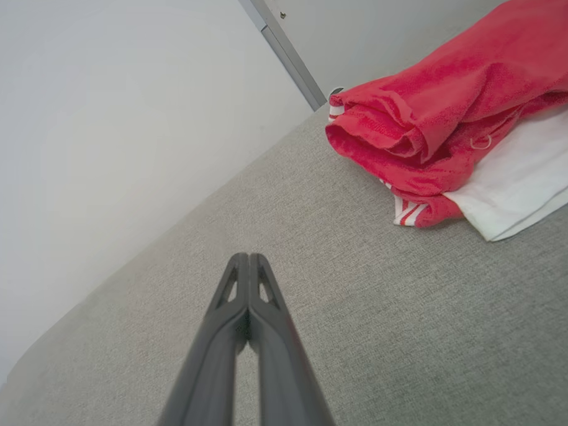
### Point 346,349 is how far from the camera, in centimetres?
18.0 cm.

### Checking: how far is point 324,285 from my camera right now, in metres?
0.211 m.

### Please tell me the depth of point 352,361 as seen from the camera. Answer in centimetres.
17.5 cm.

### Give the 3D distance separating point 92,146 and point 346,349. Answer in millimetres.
591 mm.

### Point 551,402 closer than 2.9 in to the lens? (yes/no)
No.

